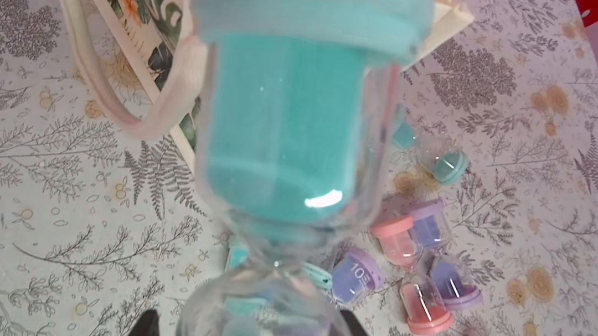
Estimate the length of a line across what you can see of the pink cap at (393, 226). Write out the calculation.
True size ≈ 4.2 cm
Opposite edges: (372, 232), (413, 221)
Size in pixels = √((413 − 372)² + (232 − 221)²) = 42 px
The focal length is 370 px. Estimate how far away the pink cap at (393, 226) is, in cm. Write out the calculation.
Depth = focal length × true size ÷ size in pixels = 370 × 4.2 ÷ 42 = 37.0 cm
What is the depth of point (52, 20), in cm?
38.0
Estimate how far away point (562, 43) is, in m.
0.585
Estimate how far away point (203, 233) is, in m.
0.356
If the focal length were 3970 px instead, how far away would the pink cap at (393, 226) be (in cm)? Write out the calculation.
Depth = focal length × true size ÷ size in pixels = 3970 × 4.2 ÷ 42 = 397.0 cm
